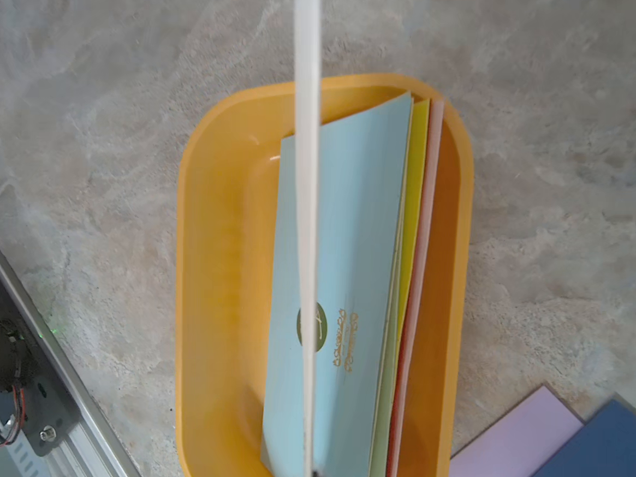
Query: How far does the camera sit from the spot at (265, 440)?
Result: Approximately 27 cm
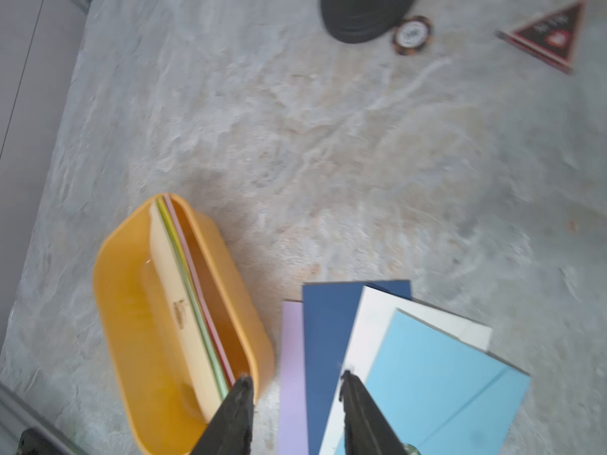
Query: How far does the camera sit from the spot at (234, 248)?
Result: Approximately 32 cm
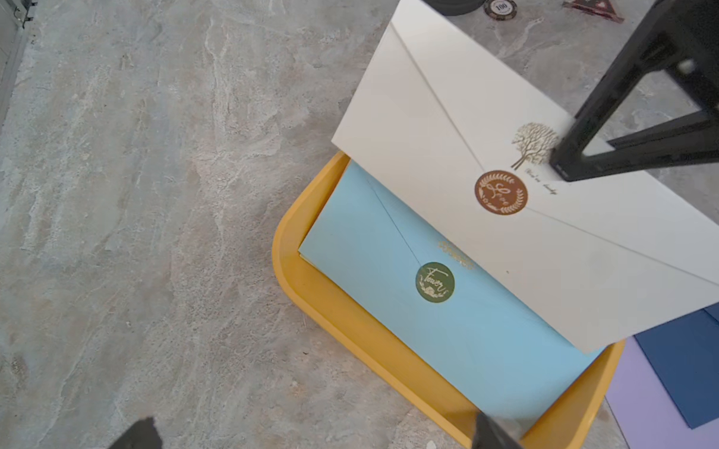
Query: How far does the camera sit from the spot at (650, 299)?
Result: Approximately 25 cm
